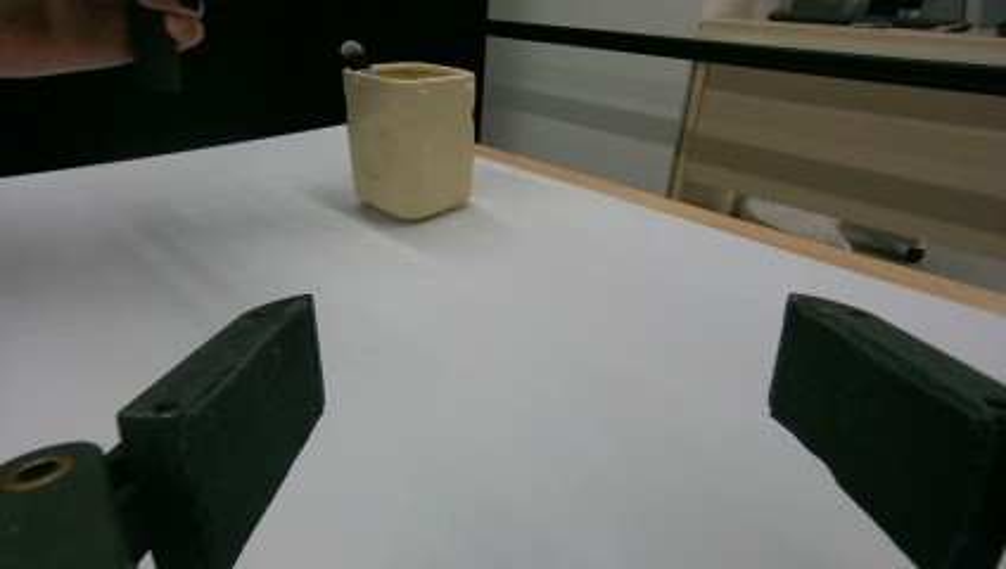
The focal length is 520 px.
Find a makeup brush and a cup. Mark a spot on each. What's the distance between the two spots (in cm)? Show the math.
Makeup brush: pixel (349, 50), depth ≈ 40.2 cm
Cup: pixel (409, 100), depth ≈ 36.3 cm
Offset in the image plane ≈ 7.6 cm
Depth offset = 40.2 - 36.3 = 3.9 cm
Distance = sqrt(offset in the image plane^2 + depth offset^2) = sqrt(7.6^2 + 3.9^2) = 8.5 cm
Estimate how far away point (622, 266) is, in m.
0.369
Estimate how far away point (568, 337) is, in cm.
29.0
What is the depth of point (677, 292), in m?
0.340
